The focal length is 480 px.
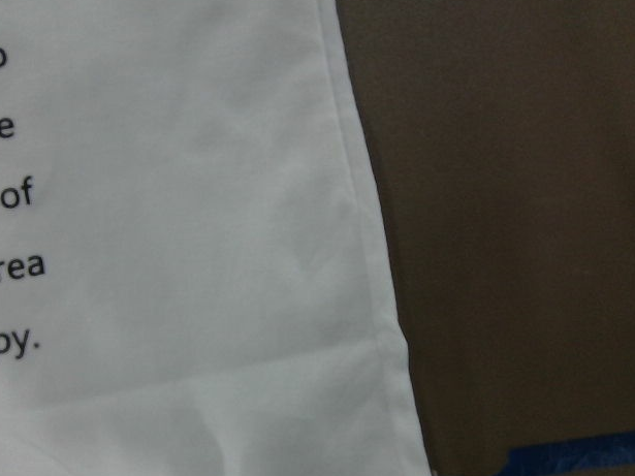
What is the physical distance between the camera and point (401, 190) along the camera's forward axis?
14.7cm

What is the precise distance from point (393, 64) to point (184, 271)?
0.09m

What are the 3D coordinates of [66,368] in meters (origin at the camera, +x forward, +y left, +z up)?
(0.145, 0.077, -0.040)

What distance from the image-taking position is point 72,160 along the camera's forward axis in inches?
5.80

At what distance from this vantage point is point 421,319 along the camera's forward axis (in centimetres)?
14.7

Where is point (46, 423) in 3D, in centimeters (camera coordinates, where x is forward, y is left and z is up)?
(14.5, 8.3, -5.7)

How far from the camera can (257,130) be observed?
0.483 ft

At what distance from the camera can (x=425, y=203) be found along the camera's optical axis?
0.15 metres

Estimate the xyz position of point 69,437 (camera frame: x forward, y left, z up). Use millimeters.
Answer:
(145, 75, -61)

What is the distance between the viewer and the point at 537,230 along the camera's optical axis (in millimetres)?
147

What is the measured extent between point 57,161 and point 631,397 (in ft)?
0.62

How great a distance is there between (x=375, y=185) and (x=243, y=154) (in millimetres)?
42

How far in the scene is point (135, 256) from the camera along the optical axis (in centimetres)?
14.6

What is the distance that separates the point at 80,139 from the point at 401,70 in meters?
0.10

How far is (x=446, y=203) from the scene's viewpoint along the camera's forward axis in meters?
0.15

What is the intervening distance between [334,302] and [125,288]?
64 mm

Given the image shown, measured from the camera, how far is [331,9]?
14.8 cm
